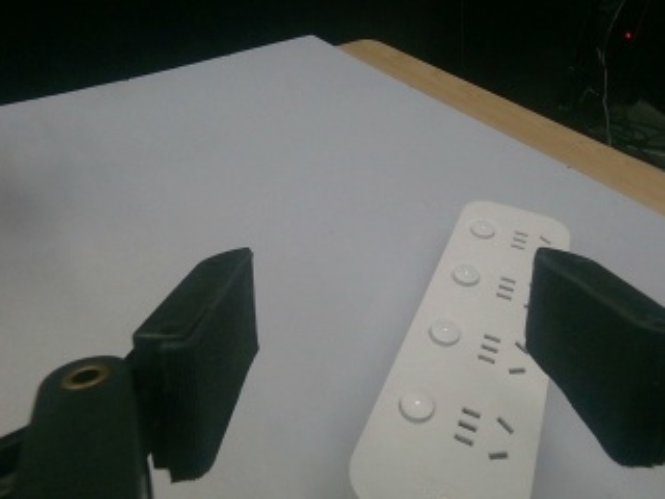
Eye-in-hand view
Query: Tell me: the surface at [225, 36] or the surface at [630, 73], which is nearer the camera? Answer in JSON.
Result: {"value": "surface at [225, 36]"}
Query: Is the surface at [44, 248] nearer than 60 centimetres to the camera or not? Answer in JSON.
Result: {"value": true}
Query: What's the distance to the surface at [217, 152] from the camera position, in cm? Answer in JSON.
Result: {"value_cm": 40}
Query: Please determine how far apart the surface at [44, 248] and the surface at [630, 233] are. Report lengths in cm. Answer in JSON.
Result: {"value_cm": 41}
